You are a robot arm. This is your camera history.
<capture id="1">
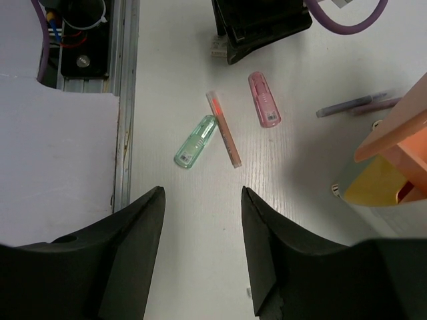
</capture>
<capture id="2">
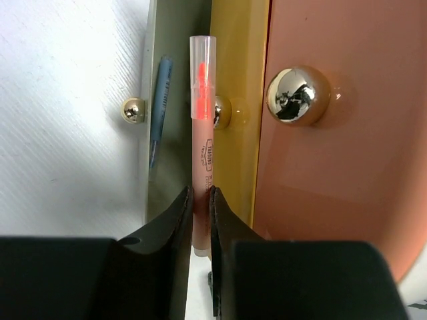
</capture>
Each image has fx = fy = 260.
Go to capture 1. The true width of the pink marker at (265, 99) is 3 cm.
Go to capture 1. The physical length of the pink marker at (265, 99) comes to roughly 9 cm.
